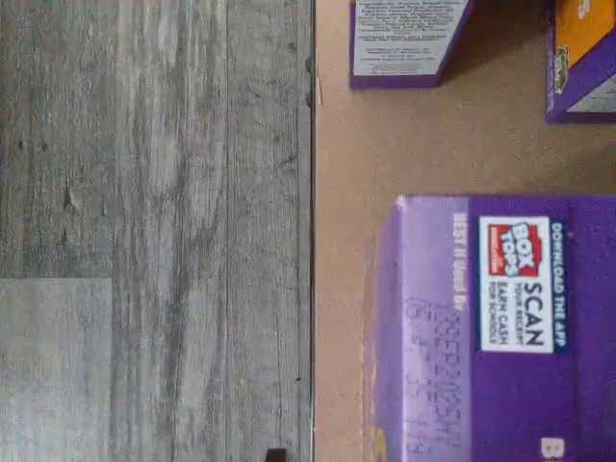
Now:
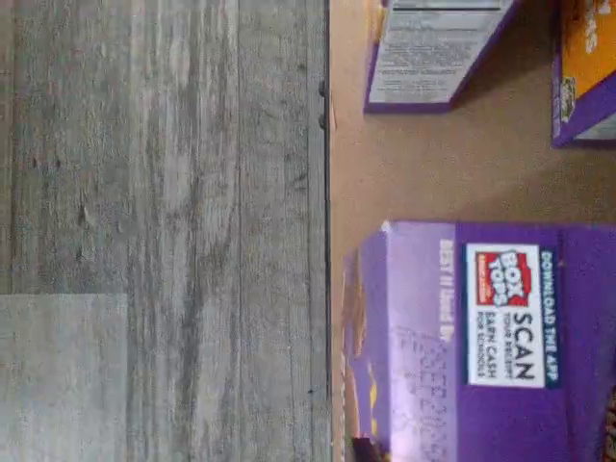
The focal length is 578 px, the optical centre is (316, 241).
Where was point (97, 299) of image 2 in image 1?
[82, 284]
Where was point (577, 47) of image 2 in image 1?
[570, 15]
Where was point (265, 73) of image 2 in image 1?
[254, 53]
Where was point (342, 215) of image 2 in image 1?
[327, 193]
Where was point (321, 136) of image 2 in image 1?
[308, 114]
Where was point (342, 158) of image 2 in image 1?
[327, 135]
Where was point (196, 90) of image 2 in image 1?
[184, 70]
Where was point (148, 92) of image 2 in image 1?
[136, 73]
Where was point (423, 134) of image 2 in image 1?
[412, 110]
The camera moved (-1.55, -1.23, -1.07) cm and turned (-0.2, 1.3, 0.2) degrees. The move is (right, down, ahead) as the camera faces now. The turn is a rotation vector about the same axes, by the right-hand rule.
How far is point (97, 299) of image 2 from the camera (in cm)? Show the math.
In image 1: (82, 284)
Lens distortion: small
Without the rotation = (82, 284) rotated by (0.2, -1.3, -0.2) degrees = (67, 283)
Disparity in x = 67 - 97 = -30 px
Pixels from centre = 67 - 316 = -249 px
Depth = (focal length * move right - pixels from centre * move ahead) / disparity = (578 * (-1.55) - (-249) * (-1.07)) / (-30) = (-895.9 - 266.43) / (-30) = -1162.33 / (-30) = 38.7 cm
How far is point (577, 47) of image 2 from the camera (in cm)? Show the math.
In image 1: (570, 15)
Lens distortion: small
Without the rotation = (570, 15) rotated by (0.2, -1.3, -0.2) degrees = (554, 14)
Disparity in y = 14 - 47 = -33 px
Pixels from centre = 14 - 241 = -227 px
Depth = (focal length * move down - pixels from centre * move ahead) / disparity = (578 * (-1.23) - (-227) * (-1.07)) / (-33) = (-710.94 - 242.89) / (-33) = -953.83 / (-33) = 28.9 cm
